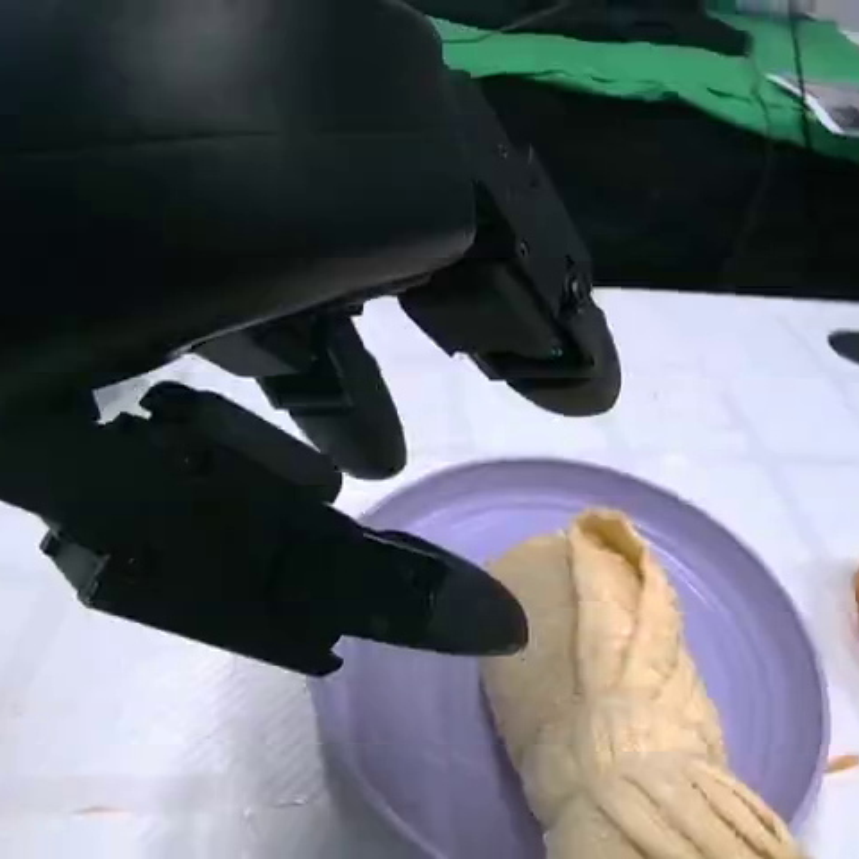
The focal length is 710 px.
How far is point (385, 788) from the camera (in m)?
0.238
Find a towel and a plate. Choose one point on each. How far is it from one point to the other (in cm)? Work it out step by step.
Towel: at (630, 707), depth ≈ 19.5 cm
Plate: at (766, 627), depth ≈ 29.8 cm
Offset in the image plane ≈ 7.9 cm
Depth offset = 29.8 - 19.5 = 10.3 cm
Straight-line distance = √(offset in the image plane² + depth offset²) = √(7.9² + 10.3²) = 13.0 cm
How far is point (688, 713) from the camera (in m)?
0.199
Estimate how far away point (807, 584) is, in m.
0.340
